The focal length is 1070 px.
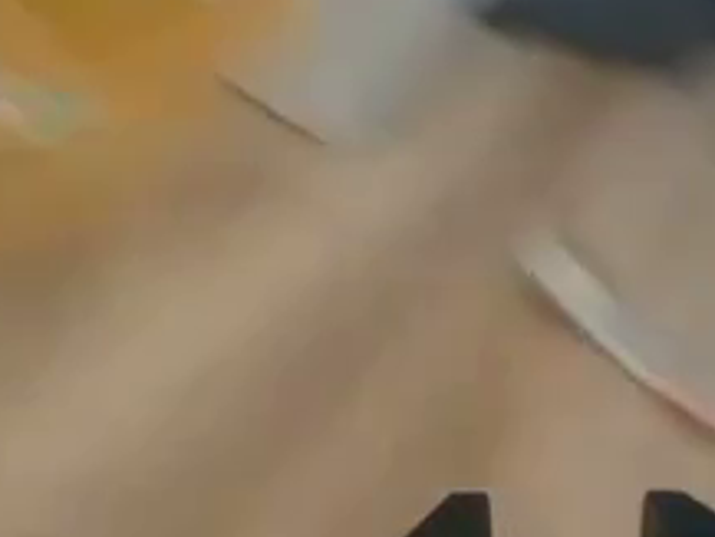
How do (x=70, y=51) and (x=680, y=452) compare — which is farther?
(x=680, y=452)

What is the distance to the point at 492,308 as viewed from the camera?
38.1 centimetres

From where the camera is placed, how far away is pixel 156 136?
34.6cm

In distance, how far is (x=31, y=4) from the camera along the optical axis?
330 millimetres

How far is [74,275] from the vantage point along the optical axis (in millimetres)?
297

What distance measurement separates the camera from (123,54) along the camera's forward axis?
31.8 cm

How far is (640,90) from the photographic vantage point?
55.5cm

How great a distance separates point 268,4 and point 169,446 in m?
0.116

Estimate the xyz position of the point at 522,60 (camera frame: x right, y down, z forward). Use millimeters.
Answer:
(78, -97, 504)

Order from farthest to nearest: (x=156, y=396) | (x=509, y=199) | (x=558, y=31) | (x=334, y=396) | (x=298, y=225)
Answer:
(x=558, y=31)
(x=509, y=199)
(x=298, y=225)
(x=334, y=396)
(x=156, y=396)

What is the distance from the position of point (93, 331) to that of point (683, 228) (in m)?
0.301

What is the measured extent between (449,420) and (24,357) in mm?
129

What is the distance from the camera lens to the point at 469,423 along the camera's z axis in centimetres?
33.9

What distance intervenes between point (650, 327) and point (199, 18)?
0.730 feet

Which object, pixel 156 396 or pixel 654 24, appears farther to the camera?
pixel 654 24

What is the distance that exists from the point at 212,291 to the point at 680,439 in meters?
0.188

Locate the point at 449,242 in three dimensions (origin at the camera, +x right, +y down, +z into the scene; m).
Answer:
(0.034, -0.009, 0.390)

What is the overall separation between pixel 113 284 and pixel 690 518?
22.9 centimetres

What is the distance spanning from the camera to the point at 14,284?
0.934 ft

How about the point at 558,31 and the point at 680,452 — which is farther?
the point at 558,31

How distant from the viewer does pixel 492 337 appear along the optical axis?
0.370 metres

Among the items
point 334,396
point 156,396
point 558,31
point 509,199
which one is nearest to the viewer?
point 156,396

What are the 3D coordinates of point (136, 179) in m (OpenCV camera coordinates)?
(-0.064, -0.026, 0.330)
